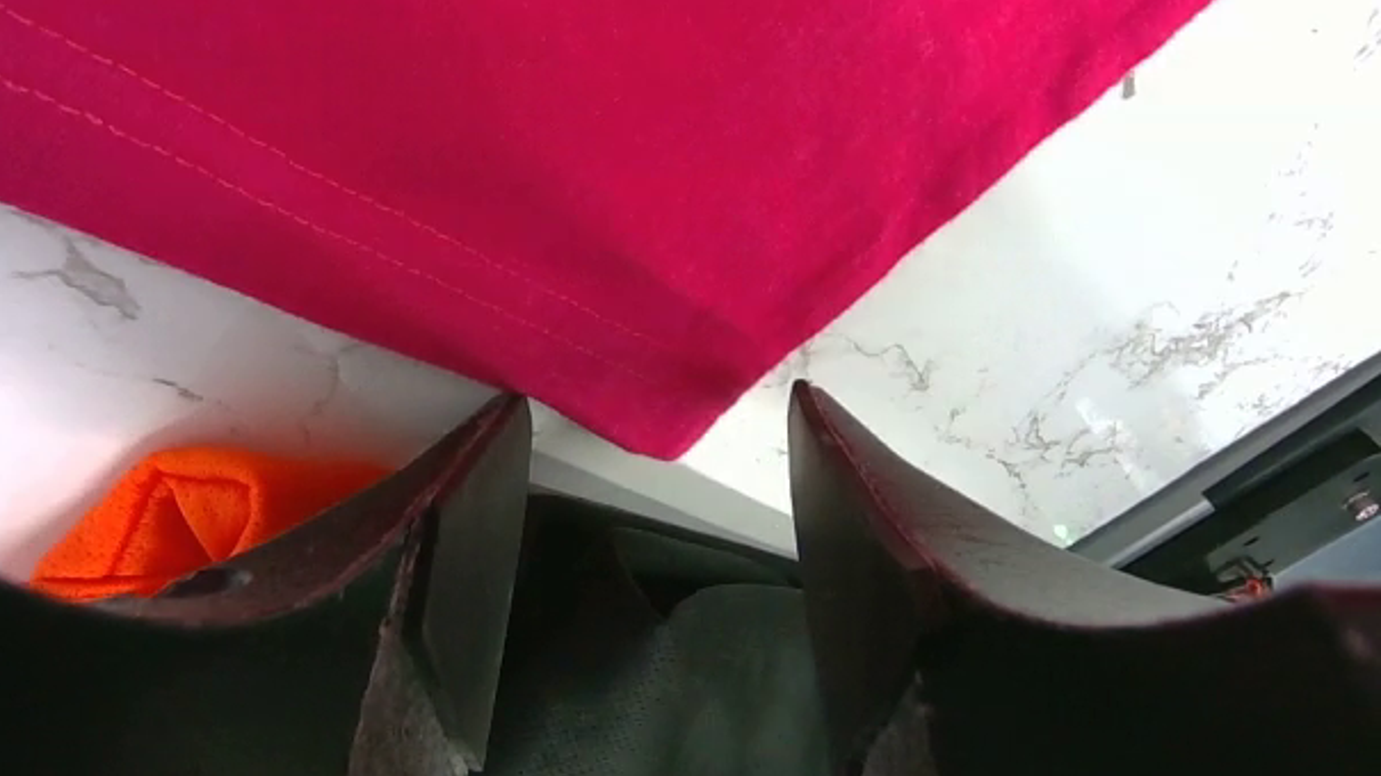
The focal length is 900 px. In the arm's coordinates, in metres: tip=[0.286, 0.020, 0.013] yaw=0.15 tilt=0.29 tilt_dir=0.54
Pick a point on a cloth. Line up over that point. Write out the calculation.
Cloth: pixel (555, 69)
Where the gripper would land: (646, 383)
Gap right in the image ≈ -0.010 m
Gap up in the image ≈ 0.061 m
Image right, in the arm's axes = (cos(yaw), sin(yaw)) = (cos(0.15), sin(0.15)) = (0.989, 0.149)
Image up, in the arm's axes = (-sin(yaw), cos(yaw)) = (-0.149, 0.989)
Move = gap right × image right + gap up × image up = -0.010 × (0.989, 0.149) + 0.061 × (-0.149, 0.989) = (-0.019, 0.059) m
New position = tip + move = (0.286, 0.020) + (-0.019, 0.059) = (0.267, 0.079) m
Distance to move = √((-0.019)² + 0.059²) = 0.062 m
Lined up before the move (within 0.02 m)? 0.062 ≥ 0.02, so no
